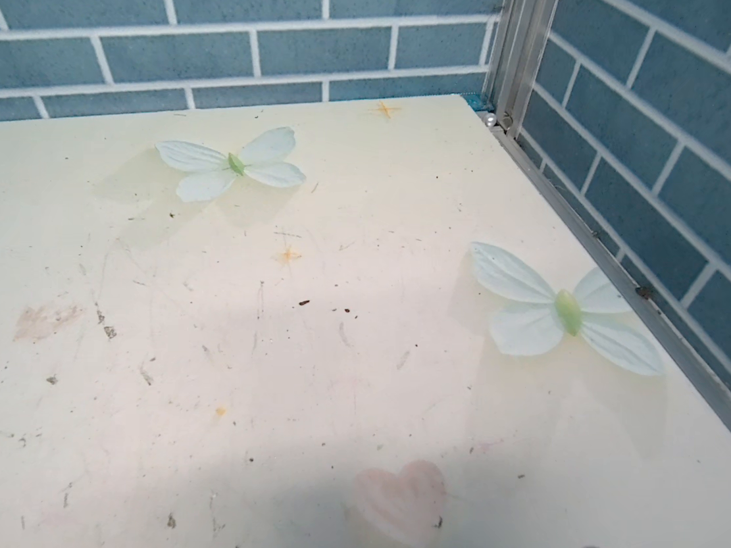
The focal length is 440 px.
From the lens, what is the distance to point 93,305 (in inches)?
9.04

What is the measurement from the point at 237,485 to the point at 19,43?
383mm

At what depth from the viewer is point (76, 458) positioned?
17.1 cm

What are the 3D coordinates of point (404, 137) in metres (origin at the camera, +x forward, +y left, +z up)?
(0.382, -0.031, 0.104)

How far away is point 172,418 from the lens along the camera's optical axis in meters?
0.188

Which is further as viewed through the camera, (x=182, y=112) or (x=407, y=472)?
(x=182, y=112)

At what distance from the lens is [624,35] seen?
0.344 meters

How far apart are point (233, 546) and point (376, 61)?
0.395m

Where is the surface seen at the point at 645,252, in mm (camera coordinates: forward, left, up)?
(340, -204, 13)

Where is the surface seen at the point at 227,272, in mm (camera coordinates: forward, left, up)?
(256, 81, 0)

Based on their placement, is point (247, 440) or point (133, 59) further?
point (133, 59)

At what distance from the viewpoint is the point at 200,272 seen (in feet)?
0.833

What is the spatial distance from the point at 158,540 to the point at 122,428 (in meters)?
0.051

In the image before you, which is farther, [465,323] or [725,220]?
[725,220]

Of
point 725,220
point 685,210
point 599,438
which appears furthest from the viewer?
point 685,210

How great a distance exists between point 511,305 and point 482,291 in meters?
0.017

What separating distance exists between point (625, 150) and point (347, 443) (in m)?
0.300

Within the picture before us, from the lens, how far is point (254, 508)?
0.165 meters

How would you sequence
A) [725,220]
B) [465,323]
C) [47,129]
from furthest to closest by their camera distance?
[47,129] > [725,220] > [465,323]

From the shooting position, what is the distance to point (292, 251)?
27.4 cm

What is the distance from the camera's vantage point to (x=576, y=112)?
0.396m

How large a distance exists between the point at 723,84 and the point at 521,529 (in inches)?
10.38

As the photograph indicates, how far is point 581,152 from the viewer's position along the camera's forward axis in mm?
394
